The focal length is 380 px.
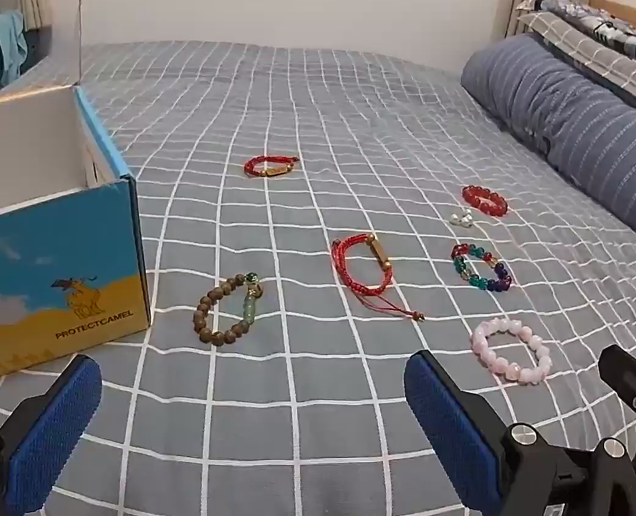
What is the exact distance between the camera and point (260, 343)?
0.243 meters

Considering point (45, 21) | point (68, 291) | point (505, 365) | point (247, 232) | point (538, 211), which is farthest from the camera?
point (45, 21)

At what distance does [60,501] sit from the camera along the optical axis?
0.439 feet

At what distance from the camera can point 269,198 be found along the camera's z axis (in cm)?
39.5

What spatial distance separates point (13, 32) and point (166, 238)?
115.4 centimetres

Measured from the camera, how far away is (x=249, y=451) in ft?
0.599

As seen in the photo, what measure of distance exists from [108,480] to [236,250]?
8.27 inches

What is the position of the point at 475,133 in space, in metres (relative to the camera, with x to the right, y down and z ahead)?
(0.401, -0.303, 0.845)

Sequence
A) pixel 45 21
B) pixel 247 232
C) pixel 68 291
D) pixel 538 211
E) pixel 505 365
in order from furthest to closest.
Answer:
pixel 45 21 > pixel 538 211 > pixel 247 232 > pixel 505 365 > pixel 68 291

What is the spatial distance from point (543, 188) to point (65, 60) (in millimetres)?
1374

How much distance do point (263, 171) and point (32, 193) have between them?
272 millimetres

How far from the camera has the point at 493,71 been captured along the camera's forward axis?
3.071 ft

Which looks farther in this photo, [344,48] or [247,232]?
[344,48]

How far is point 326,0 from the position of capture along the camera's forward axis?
107.0 centimetres

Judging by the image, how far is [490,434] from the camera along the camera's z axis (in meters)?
0.073

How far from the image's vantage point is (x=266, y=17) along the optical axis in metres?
1.082

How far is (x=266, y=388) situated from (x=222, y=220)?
18.5 centimetres

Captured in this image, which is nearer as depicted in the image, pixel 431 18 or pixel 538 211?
pixel 538 211

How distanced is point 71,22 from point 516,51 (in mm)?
1484

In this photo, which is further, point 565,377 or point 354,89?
point 354,89

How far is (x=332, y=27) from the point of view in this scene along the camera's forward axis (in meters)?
1.129

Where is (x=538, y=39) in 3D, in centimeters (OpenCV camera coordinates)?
(69.6, -63.5, 84.7)

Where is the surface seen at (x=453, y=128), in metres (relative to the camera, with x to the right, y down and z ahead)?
(0.341, -0.310, 0.842)
